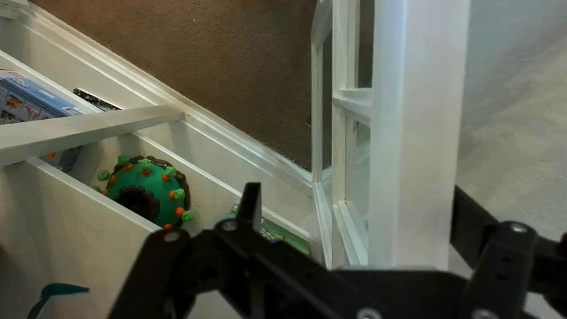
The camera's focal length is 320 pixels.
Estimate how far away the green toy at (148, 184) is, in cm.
69.3
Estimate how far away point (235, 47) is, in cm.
106.2
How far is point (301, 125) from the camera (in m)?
1.12
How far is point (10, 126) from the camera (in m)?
0.43
